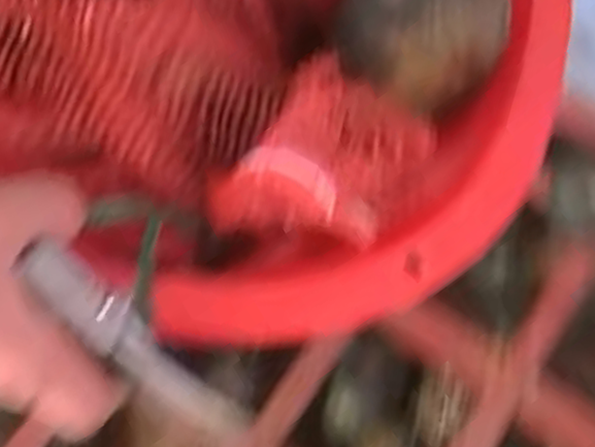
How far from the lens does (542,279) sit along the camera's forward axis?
3.681ft

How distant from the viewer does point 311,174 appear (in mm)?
292

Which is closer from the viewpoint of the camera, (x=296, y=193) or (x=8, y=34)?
(x=296, y=193)

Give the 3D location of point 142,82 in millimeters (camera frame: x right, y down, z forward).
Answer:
(-64, -58, 321)

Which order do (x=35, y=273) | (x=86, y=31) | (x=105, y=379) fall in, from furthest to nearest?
(x=86, y=31) > (x=105, y=379) > (x=35, y=273)

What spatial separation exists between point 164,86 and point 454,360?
2.615 feet

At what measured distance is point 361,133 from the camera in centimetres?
30.4

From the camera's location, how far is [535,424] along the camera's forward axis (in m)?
1.055

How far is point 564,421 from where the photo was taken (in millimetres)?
1044

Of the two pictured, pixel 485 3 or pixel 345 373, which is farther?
pixel 345 373

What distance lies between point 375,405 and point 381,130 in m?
0.753

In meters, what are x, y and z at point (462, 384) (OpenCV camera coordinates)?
(0.214, 0.209, 1.030)

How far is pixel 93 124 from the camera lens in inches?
12.61

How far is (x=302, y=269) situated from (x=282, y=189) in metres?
0.049

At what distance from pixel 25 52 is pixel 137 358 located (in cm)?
13.8

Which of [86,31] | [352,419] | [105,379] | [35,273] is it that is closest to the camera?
[35,273]

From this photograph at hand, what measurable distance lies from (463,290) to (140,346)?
85.5 centimetres

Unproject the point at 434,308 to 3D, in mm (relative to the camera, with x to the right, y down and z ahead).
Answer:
(185, 114, 1068)

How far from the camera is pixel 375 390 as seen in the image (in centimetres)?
101.5

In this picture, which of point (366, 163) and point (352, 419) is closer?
point (366, 163)

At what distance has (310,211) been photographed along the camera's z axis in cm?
30.2

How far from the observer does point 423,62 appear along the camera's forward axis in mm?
340

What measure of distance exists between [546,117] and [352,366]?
70.9 centimetres
